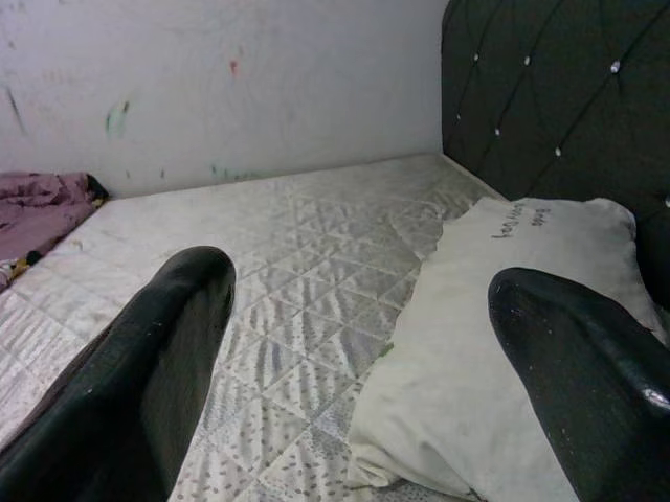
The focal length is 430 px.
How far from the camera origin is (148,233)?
1220 millimetres

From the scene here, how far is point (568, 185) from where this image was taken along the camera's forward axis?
87.4cm

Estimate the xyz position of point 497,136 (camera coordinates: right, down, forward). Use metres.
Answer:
(0.431, -0.306, 1.129)

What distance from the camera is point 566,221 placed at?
2.109ft

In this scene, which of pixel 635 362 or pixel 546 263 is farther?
pixel 546 263

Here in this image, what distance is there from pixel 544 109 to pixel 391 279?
50.2cm

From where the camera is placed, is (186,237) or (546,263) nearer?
(546,263)

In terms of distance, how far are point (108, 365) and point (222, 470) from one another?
0.543 m

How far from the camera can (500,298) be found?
98 mm

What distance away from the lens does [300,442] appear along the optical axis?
550 millimetres

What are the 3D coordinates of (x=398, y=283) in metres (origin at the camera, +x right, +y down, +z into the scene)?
(0.124, 0.066, 0.849)

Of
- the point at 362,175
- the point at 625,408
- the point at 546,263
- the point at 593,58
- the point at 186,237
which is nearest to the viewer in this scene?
the point at 625,408

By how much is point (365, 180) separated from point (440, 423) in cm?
105.1

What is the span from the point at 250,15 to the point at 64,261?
924 millimetres

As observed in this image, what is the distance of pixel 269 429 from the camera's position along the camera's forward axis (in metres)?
0.573

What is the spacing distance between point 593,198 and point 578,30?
31.3 cm

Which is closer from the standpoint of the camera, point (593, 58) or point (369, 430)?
point (369, 430)

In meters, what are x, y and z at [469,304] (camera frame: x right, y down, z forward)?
(0.167, 0.068, 0.530)

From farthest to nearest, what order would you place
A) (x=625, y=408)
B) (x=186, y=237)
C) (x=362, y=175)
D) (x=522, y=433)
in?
(x=362, y=175) > (x=186, y=237) > (x=522, y=433) > (x=625, y=408)

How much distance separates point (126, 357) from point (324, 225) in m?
1.076

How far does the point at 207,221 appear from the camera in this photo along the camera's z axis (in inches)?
49.14

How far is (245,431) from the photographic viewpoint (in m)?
0.574

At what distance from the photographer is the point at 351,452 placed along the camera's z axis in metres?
0.529
